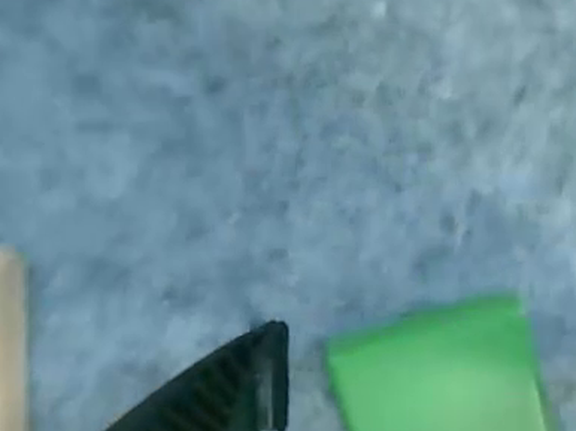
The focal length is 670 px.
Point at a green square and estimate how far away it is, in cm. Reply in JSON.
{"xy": [437, 388], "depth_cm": 11.8}
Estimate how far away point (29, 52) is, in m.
0.113
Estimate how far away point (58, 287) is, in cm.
12.3
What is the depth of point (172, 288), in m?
0.123
